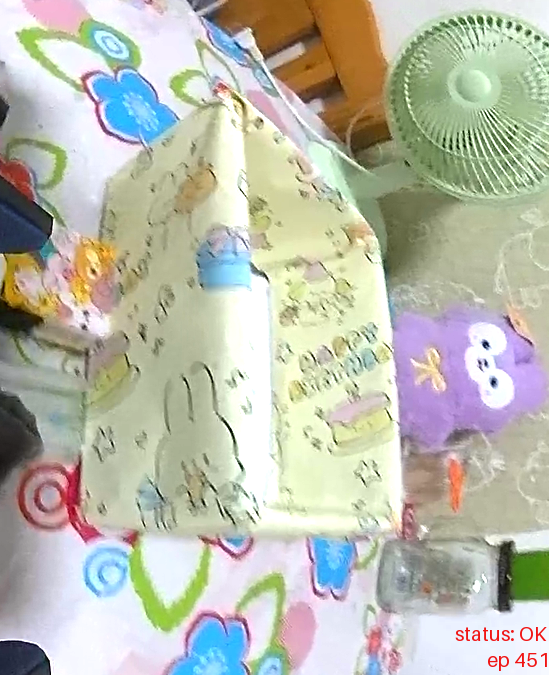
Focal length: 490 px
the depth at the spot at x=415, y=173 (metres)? approximately 0.529 m
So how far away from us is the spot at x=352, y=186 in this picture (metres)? approximately 0.569 m
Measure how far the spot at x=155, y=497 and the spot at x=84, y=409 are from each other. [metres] approximately 0.071 m
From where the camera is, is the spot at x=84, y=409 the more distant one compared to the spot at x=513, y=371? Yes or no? no
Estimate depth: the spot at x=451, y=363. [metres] approximately 0.478 m
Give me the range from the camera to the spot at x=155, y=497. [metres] approximately 0.166 m
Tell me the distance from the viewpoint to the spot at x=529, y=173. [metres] approximately 0.394 m
